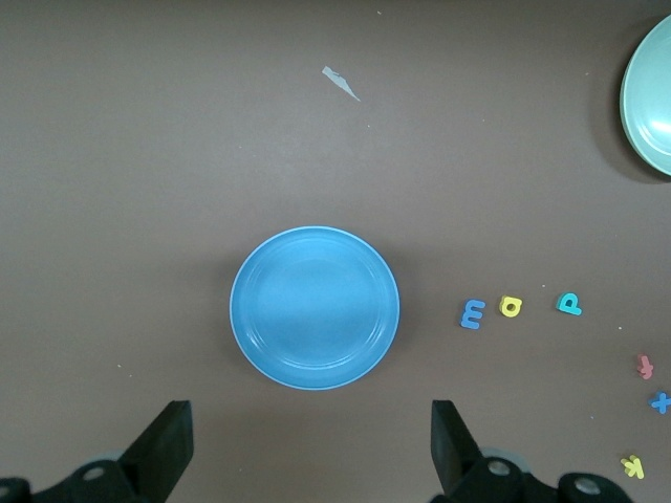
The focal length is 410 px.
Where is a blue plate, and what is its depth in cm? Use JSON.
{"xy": [316, 308], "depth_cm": 49.3}
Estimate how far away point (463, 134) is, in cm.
47.9
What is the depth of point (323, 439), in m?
0.527
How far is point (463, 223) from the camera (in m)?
0.496
